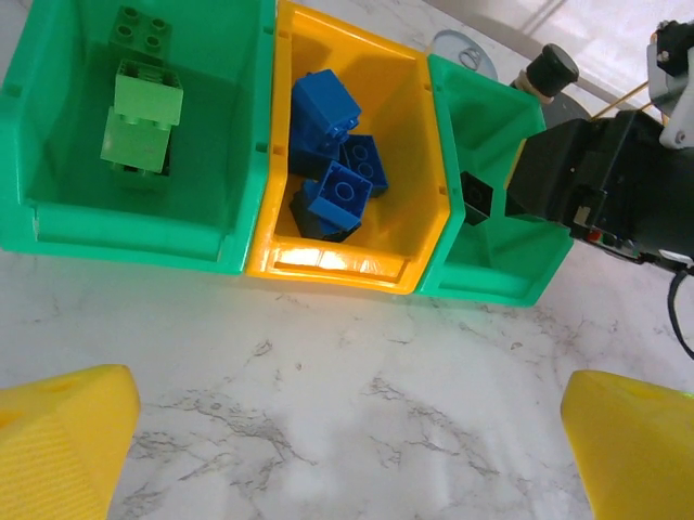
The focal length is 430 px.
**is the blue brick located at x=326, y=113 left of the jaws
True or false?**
true

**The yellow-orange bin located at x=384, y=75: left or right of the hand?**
right

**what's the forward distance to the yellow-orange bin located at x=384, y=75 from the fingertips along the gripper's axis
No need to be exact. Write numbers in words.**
twenty-nine centimetres

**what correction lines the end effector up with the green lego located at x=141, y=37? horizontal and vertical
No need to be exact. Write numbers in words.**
left by thirteen centimetres / up by six centimetres

